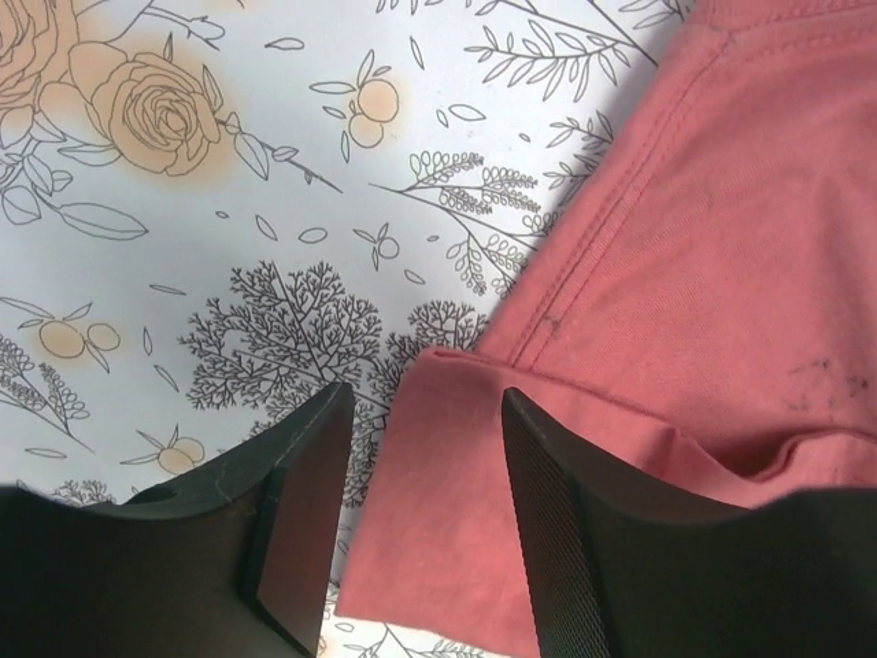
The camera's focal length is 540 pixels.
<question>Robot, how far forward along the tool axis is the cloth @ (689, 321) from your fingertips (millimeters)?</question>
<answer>~25 millimeters</answer>
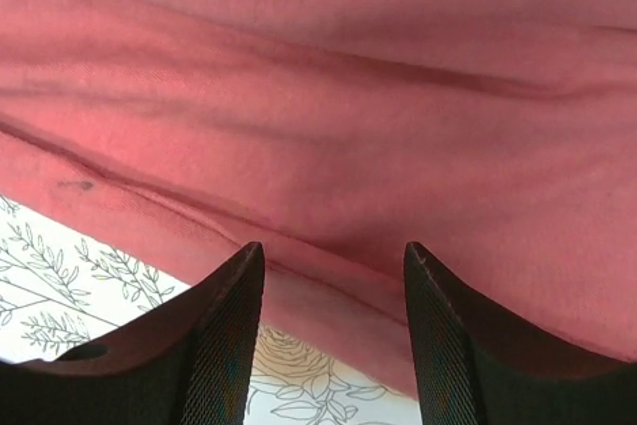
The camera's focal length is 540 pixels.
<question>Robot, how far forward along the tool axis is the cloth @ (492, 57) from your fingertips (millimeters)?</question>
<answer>~35 millimeters</answer>
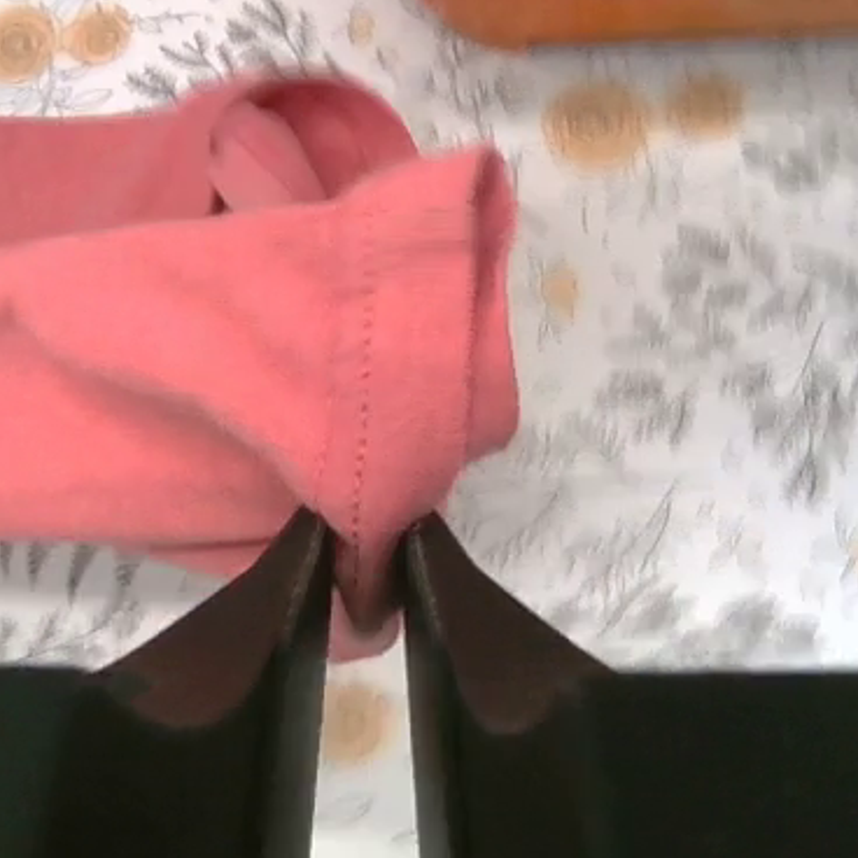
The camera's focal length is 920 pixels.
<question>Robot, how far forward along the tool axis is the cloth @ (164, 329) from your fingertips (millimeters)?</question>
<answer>~44 millimeters</answer>
